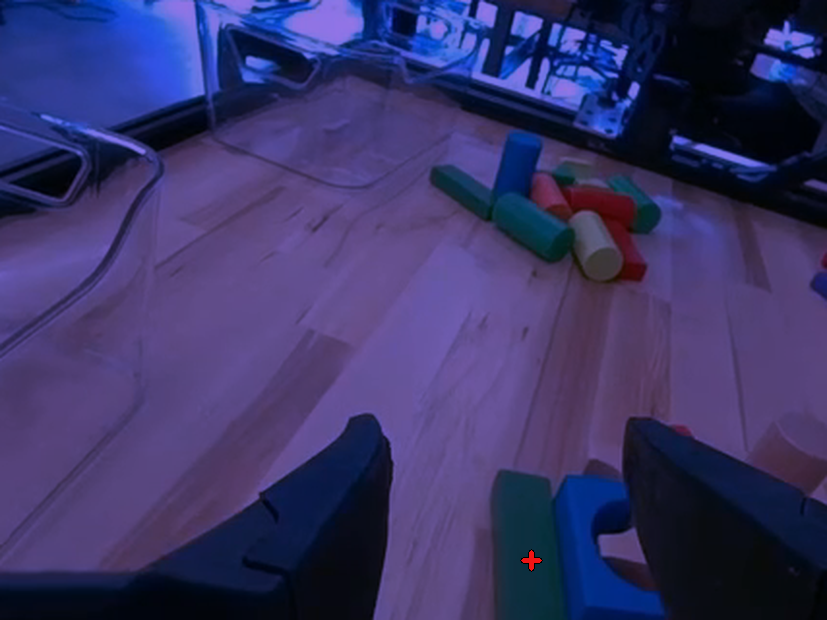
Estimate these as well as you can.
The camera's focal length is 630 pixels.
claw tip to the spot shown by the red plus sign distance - 0.151 meters
